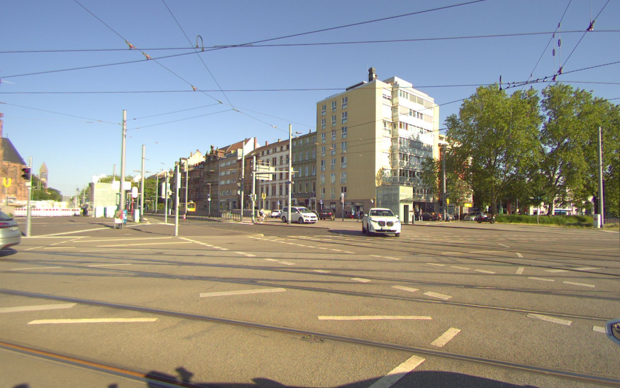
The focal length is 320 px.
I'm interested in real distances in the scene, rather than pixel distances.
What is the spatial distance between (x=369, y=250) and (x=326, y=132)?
176ft

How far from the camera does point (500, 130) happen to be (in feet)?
137

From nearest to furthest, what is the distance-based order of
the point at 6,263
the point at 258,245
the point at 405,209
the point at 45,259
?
the point at 6,263
the point at 45,259
the point at 258,245
the point at 405,209

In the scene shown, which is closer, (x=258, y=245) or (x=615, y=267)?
(x=615, y=267)

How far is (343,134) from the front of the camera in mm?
59901

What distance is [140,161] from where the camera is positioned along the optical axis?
102ft

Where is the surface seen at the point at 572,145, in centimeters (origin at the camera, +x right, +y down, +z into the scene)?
(3439, -653, 4213)

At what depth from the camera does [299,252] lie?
10.4 metres

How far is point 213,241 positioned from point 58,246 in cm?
524

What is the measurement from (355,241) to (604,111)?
57461 mm

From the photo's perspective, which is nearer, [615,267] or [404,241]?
[615,267]

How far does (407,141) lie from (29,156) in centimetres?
5292

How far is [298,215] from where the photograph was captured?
32.4 meters

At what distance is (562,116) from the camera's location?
42101 mm

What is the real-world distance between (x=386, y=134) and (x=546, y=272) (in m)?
50.1

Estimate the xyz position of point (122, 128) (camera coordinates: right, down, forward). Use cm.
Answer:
(-1281, -439, 2143)

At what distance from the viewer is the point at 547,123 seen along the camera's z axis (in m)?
43.0

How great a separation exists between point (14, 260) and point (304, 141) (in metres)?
62.5

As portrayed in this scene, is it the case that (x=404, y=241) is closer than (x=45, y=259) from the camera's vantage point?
No

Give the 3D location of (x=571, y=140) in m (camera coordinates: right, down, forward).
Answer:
(39.08, -8.16, 48.06)

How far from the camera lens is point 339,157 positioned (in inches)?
2370

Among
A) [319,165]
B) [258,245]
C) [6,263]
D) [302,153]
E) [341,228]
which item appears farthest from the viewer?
[302,153]

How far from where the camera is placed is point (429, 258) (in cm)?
967
